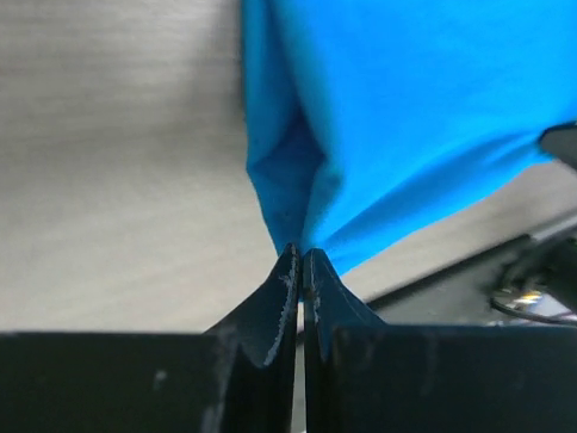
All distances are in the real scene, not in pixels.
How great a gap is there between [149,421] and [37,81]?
0.128 meters

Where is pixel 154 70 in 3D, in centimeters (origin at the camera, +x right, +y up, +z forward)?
(-4.2, 4.6, 14.8)

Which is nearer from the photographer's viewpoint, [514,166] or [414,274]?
[514,166]

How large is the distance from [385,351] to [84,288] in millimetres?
170

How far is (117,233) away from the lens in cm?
17.5

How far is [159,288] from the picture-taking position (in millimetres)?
202

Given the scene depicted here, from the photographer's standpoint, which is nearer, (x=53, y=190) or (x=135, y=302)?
(x=53, y=190)

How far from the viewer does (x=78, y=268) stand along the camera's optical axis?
0.175m

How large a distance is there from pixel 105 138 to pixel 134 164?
14mm

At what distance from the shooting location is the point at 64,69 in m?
0.134

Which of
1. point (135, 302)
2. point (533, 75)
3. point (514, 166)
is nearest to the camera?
point (135, 302)

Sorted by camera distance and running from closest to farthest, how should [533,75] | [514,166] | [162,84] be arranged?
[162,84] → [533,75] → [514,166]

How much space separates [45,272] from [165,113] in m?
0.070

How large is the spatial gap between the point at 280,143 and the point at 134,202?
2.29 inches

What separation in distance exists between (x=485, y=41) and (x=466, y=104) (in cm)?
3.1

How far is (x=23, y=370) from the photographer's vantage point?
0.033 meters

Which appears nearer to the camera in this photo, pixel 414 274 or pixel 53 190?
pixel 53 190

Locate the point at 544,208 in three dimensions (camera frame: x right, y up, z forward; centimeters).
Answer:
(23.3, 0.8, 41.2)

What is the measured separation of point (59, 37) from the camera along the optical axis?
128mm

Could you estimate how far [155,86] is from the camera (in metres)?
0.151

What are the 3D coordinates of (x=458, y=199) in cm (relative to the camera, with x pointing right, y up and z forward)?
(8.8, 0.9, 23.8)

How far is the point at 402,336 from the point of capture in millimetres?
34

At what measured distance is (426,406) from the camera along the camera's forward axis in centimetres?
3.1
